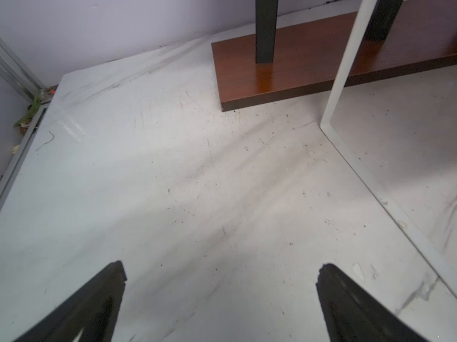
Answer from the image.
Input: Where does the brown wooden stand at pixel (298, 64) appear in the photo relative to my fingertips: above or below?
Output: In the photo, the brown wooden stand at pixel (298, 64) is above the fingertips.
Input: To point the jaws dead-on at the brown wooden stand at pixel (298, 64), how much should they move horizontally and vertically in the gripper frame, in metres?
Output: It's 0.103 metres to the right and 0.076 metres up in the gripper's frame.
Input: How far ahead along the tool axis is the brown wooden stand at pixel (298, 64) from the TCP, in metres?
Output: It's 0.240 metres.
